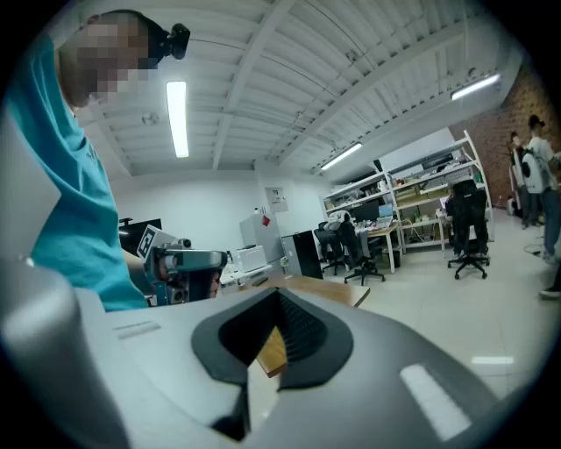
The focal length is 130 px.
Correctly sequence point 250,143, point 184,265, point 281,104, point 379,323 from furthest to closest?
point 250,143
point 281,104
point 184,265
point 379,323

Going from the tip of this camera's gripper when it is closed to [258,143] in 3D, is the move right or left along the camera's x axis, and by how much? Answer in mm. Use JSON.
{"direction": "left", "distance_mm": 478}

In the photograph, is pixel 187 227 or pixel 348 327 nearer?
pixel 348 327

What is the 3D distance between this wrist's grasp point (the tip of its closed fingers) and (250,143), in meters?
3.383

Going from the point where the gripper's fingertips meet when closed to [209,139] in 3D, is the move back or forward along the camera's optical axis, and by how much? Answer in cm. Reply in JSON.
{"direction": "forward", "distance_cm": 227.9}

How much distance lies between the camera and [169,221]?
248.4 cm

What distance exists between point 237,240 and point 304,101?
10.761 ft

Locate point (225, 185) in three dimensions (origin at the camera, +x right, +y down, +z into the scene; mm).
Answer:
(-1340, -864, 3199)

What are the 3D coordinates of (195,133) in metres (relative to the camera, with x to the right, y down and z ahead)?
(-1.654, -1.702, 2.114)

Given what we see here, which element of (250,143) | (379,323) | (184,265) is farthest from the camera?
(250,143)

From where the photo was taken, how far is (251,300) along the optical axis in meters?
0.081

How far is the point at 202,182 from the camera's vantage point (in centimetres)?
298.5

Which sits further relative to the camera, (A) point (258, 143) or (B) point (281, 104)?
(A) point (258, 143)

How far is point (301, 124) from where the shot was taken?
8.534ft

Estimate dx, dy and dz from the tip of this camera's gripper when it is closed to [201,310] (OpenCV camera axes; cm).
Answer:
(-3.8, -0.1, -4.5)

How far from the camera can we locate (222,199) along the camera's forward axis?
3078 mm

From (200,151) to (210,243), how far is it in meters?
2.108

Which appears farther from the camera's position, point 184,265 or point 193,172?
point 193,172

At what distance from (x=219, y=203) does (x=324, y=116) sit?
10.102ft

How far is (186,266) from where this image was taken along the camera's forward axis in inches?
7.27

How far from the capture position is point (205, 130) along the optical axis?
2129 mm

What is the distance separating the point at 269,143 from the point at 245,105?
3.717ft

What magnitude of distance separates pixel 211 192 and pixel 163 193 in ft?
3.901

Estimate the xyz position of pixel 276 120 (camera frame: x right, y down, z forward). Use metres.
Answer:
(-0.037, -2.066, 2.404)

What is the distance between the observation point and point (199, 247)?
8.605 feet

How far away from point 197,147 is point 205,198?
1181 millimetres

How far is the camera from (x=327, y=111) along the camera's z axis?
2.239 m
